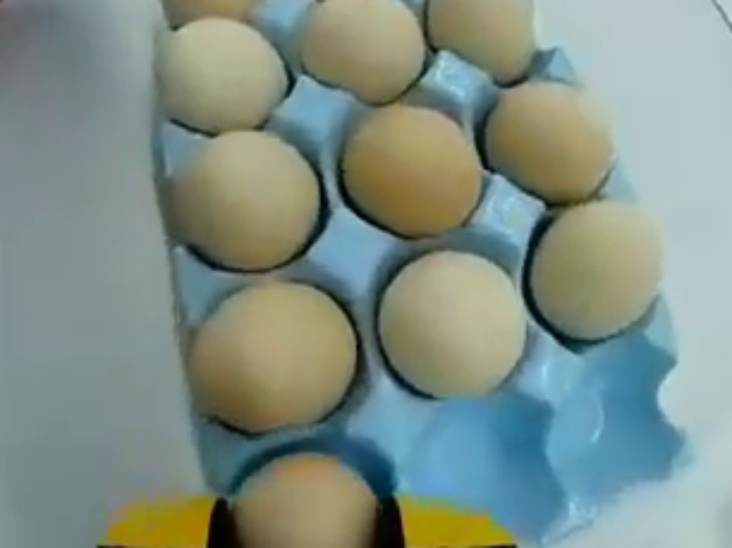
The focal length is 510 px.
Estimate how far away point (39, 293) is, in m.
0.18
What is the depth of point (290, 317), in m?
0.13
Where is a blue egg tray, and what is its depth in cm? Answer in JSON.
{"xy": [541, 451], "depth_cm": 13.3}
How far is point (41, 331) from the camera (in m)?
0.18
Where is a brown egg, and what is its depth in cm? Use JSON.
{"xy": [407, 161], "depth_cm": 13.3}
